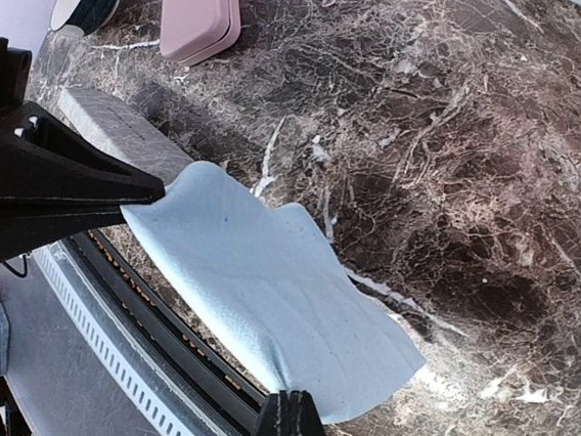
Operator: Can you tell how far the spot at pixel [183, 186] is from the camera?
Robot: 0.144 m
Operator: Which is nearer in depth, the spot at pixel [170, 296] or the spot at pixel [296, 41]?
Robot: the spot at pixel [296, 41]
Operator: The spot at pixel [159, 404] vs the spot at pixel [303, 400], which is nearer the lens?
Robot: the spot at pixel [303, 400]
